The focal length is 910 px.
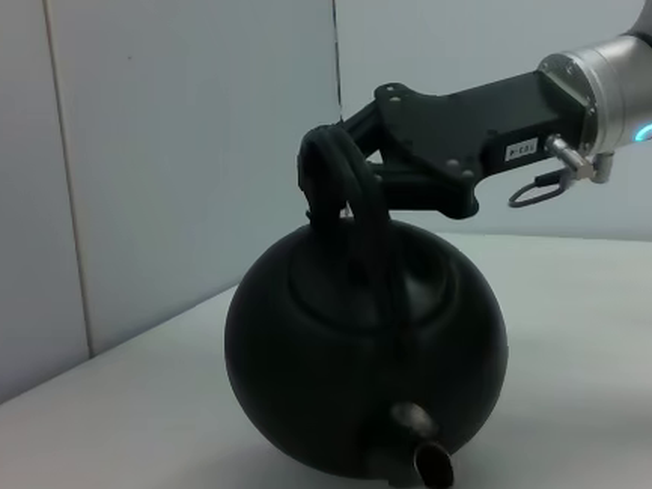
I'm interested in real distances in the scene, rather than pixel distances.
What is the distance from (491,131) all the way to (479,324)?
8.6cm

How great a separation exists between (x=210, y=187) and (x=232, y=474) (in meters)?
0.346

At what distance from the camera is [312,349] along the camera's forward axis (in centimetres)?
37.7

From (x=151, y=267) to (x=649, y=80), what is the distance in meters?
0.411

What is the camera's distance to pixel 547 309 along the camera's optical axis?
68.9cm

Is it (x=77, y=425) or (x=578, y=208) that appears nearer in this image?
(x=77, y=425)

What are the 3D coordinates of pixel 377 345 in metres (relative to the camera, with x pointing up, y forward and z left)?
(-0.041, 0.372, -0.021)

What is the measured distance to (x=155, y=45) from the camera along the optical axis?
2.285ft

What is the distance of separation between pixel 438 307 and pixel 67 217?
337 mm

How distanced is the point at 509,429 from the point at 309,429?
0.508 feet

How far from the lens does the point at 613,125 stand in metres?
0.423

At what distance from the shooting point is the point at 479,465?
1.513 ft

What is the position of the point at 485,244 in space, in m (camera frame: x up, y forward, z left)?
(0.000, 0.892, -0.153)

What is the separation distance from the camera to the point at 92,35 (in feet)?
2.092

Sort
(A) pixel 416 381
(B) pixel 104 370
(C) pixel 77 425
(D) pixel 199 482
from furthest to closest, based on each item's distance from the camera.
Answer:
(B) pixel 104 370
(C) pixel 77 425
(D) pixel 199 482
(A) pixel 416 381

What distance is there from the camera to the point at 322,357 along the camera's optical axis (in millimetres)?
375

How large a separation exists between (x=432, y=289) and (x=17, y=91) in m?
0.335

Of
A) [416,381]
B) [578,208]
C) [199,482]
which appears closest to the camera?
[416,381]

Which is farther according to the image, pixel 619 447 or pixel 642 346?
pixel 642 346

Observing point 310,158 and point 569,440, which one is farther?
point 569,440

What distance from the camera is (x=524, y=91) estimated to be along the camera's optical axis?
427 mm

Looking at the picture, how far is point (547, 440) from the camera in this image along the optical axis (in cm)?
48.4

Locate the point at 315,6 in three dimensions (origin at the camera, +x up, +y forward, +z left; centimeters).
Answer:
(23.4, 89.9, 1.0)
